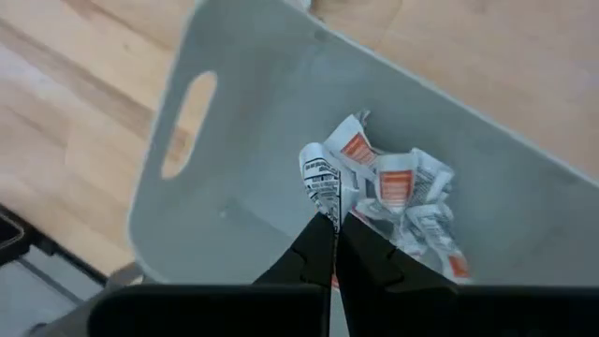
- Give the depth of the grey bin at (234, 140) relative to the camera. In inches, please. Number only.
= 7.8
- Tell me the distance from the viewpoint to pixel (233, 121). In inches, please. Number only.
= 7.6
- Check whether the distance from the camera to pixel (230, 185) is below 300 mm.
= Yes
